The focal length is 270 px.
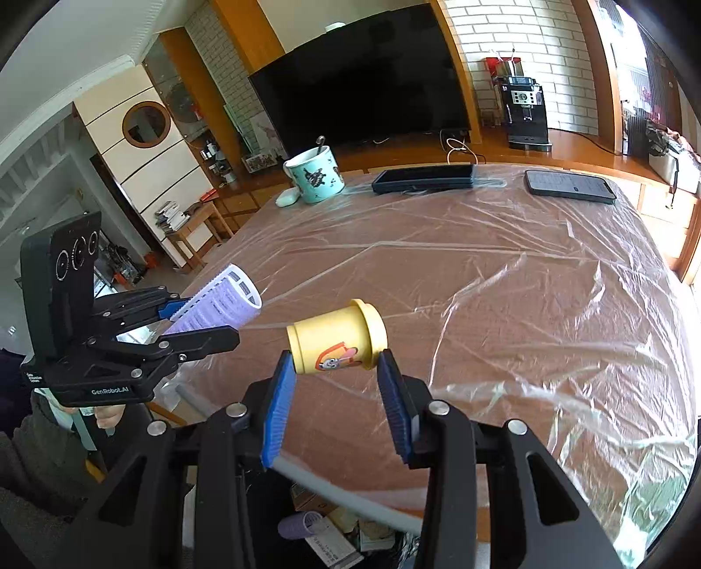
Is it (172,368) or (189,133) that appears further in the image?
(189,133)

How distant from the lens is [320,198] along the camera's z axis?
1.462 feet

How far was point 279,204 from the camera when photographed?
1.645ft

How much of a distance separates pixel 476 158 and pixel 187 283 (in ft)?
8.203

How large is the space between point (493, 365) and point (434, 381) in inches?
1.75

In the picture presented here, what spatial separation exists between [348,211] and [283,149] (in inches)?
70.29

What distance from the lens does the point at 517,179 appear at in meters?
0.296

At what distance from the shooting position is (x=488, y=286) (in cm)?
20.7

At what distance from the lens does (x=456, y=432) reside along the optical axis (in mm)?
63

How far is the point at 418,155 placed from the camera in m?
1.147

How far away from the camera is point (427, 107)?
107.5 cm

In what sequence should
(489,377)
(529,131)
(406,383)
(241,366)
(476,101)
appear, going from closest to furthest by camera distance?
1. (406,383)
2. (489,377)
3. (241,366)
4. (529,131)
5. (476,101)

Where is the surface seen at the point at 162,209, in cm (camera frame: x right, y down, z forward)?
(-159.8, -77.7, 200.7)

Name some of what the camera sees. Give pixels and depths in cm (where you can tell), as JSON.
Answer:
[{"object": "trash bin", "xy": [333, 534]}, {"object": "small yellow tub", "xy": [335, 339], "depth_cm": 11.8}]

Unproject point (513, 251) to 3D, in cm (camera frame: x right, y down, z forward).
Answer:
(17.2, -4.2, 22.0)

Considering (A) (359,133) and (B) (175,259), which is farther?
(B) (175,259)

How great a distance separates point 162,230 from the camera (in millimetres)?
2169

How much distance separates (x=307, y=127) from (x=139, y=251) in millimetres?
3268
